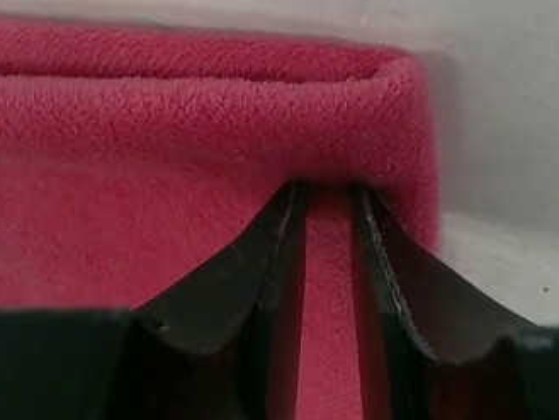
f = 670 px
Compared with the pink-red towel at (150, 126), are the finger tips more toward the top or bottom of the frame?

Bottom

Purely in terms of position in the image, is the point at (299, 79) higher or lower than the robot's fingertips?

Higher

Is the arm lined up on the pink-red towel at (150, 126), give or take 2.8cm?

No

